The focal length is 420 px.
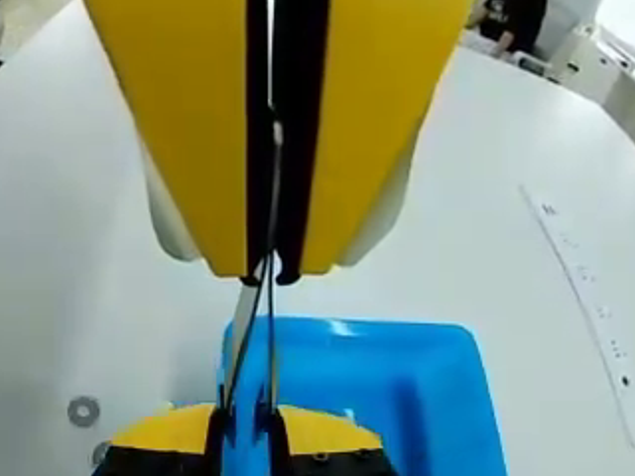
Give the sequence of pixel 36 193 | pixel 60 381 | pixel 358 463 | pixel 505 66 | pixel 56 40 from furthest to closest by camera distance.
pixel 505 66 > pixel 56 40 > pixel 36 193 > pixel 60 381 > pixel 358 463

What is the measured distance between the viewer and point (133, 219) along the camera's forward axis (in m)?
0.249

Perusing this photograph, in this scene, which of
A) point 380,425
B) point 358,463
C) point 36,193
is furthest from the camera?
point 36,193

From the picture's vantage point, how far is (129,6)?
3.3 centimetres

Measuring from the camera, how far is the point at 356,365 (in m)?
0.202

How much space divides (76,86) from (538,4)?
2136mm

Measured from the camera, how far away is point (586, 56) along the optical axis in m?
2.519

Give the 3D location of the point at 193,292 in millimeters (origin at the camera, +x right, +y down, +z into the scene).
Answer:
(-69, 31, 228)

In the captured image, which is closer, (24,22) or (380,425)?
(380,425)

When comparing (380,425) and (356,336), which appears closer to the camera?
(356,336)

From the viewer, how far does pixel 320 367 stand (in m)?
0.198

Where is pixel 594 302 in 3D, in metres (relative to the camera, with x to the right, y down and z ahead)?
(0.260, 0.061, 0.327)

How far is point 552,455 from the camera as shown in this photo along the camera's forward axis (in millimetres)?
216

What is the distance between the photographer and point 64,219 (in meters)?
0.232

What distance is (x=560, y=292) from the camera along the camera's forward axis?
32.2cm

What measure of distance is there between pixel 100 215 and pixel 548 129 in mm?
628

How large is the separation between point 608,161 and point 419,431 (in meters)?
0.641

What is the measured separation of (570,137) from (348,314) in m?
0.575

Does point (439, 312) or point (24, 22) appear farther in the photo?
point (24, 22)

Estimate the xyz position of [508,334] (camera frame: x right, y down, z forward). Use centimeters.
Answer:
(13.9, 6.9, 27.5)

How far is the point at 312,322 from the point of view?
6.88 inches

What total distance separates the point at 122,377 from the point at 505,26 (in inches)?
87.38

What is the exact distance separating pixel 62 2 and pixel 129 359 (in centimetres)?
302.5
